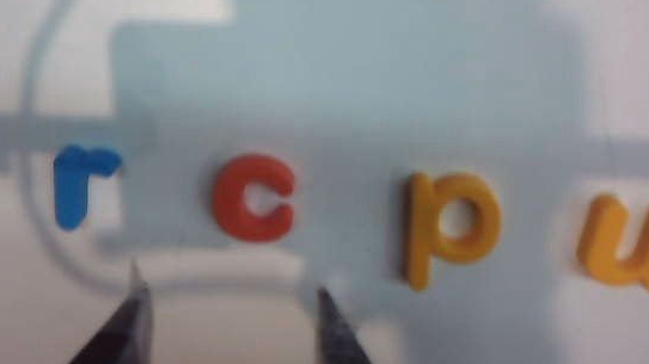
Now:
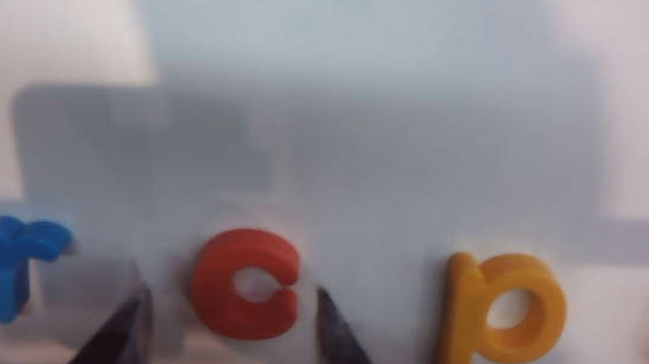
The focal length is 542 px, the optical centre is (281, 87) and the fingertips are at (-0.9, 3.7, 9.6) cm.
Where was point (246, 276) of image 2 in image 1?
[254, 192]
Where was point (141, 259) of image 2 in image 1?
[178, 177]
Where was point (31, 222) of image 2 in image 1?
[91, 150]
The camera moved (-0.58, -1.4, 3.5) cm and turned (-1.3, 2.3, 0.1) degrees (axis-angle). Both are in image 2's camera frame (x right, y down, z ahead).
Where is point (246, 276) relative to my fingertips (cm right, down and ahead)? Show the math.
Match in image 1: (254, 192)
Lens distortion: small
Without the rotation = (254, 192) rotated by (1.3, -2.3, -0.1) degrees = (232, 180)
Parallax in y = 180 - 276 = -96 px
Pixels from centre = 180 - 87 = 93 px
Depth = (focal length · move down - pixels from centre · move ahead) / parallax = (542 · (-1.4) - 93 · 3.5) / (-96) = (-758.8 - 325.5) / (-96) = -1084.3 / (-96) = 11.3 cm
Right of the camera = (x - centre x) · depth / focal length = (246 - 281) · 11.3 / 542 = -0.7 cm
Down from the camera = (y - centre y) · depth / focal length = (276 - 87) · 11.3 / 542 = 3.9 cm
Offset = (right, down, depth) - fingertips = (-0.7, 3.9, 11.3) - (-0.9, 3.7, 9.6) = (0.2, 0.2, 1.7) cm
Between the fingers? maybe
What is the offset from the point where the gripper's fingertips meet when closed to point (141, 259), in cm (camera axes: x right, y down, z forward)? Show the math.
Match in image 1: (178, 177)
Lens distortion: small
Without the rotation = (178, 177) rotated by (1.3, -2.3, -0.1) degrees = (156, 165)
Parallax in y = 165 - 259 = -94 px
Pixels from centre = 165 - 87 = 78 px
Depth = (focal length · move down - pixels from centre · move ahead) / parallax = (542 · (-1.4) - 78 · 3.5) / (-94) = (-758.8 - 273) / (-94) = -1031.8 / (-94) = 11.0 cm
Right of the camera = (x - centre x) · depth / focal length = (141 - 281) · 11.0 / 542 = -2.8 cm
Down from the camera = (y - centre y) · depth / focal length = (259 - 87) · 11.0 / 542 = 3.5 cm
Offset = (right, down, depth) - fingertips = (-2.8, 3.5, 11.0) - (-0.9, 3.7, 9.6) = (-1.9, -0.2, 1.4) cm
Between the fingers? maybe
